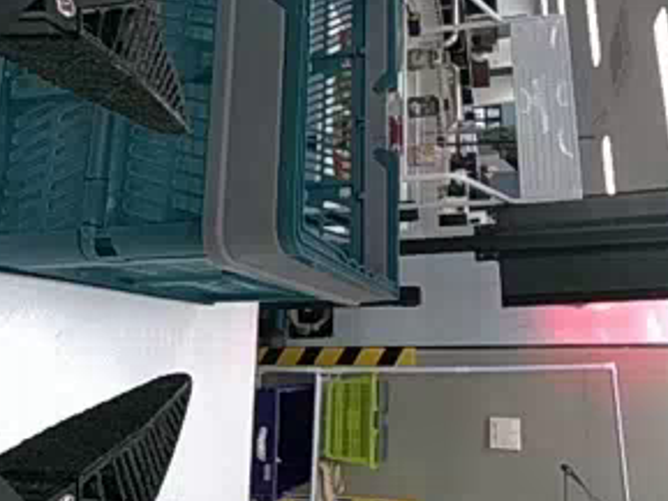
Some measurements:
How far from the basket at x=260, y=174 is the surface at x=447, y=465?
Approx. 2042 mm

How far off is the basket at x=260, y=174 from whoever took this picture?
Approx. 299 mm

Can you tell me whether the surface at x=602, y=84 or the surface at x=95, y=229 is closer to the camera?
The surface at x=95, y=229

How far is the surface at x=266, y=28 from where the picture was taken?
Approx. 315 mm

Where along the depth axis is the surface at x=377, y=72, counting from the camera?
Approx. 621 mm

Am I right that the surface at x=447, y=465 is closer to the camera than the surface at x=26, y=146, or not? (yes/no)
No

